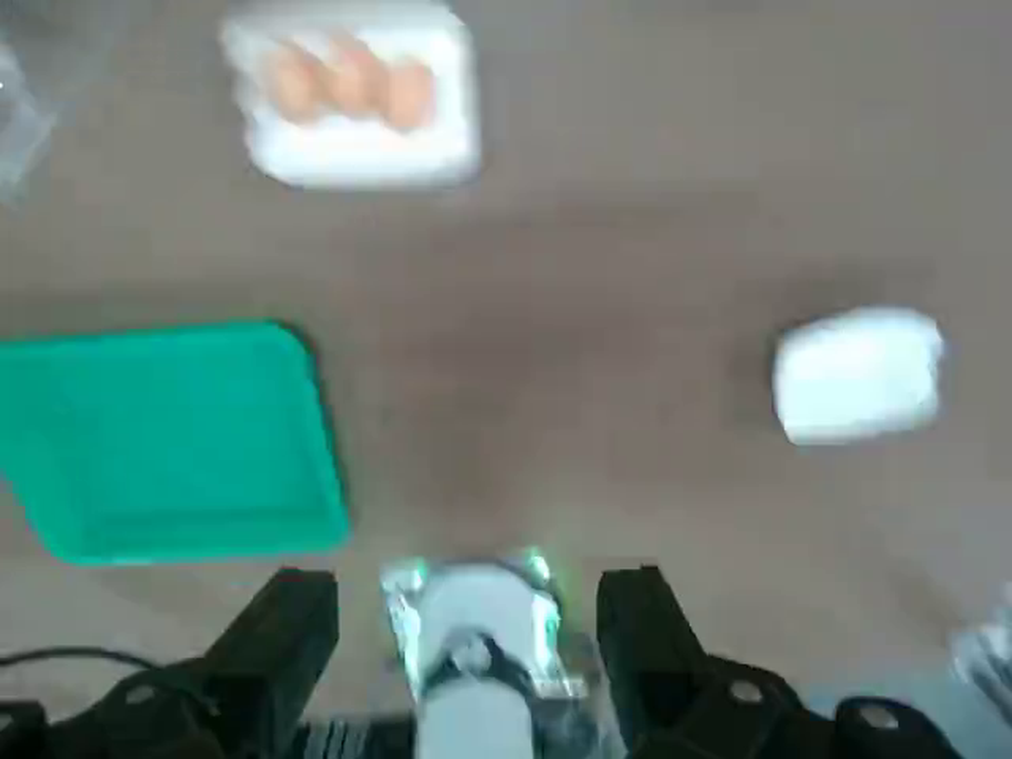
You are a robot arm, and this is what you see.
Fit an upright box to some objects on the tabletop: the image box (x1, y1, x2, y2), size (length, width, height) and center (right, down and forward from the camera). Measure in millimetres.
white block: [773, 307, 944, 446]; [161, 120, 42]; [336, -4, 585] mm

